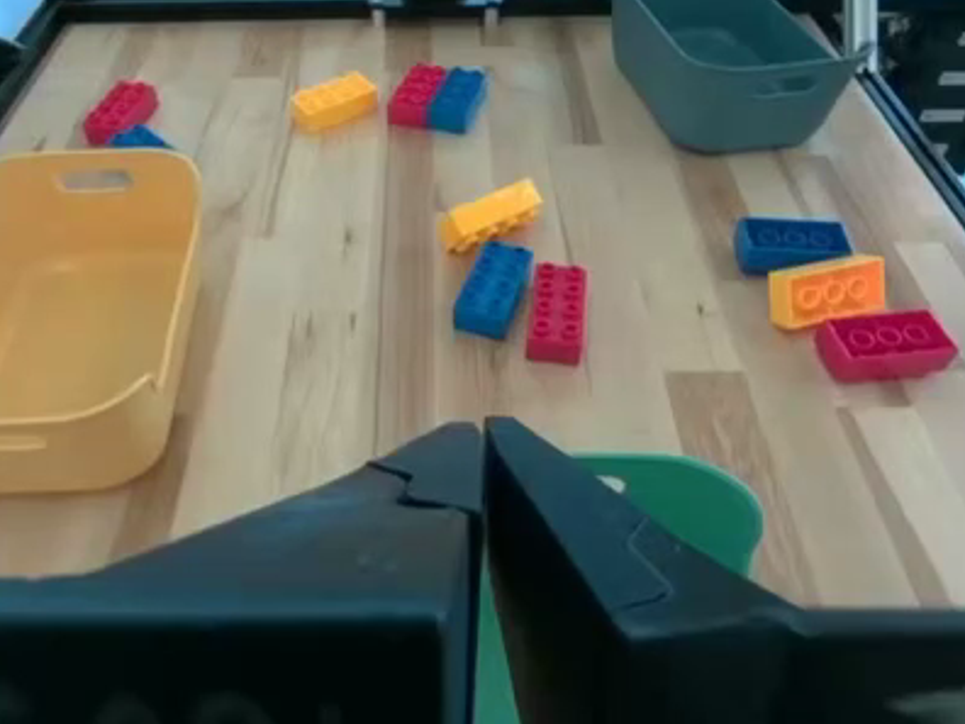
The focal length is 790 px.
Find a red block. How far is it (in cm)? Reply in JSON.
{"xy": [556, 330], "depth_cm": 44.9}
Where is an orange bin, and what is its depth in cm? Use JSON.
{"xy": [10, 374], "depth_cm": 45.1}
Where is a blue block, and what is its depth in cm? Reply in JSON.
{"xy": [778, 244], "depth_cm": 48.7}
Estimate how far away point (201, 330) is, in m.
0.476
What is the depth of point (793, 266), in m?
0.488
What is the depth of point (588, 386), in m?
0.443
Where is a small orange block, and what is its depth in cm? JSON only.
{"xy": [832, 288], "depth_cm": 46.1}
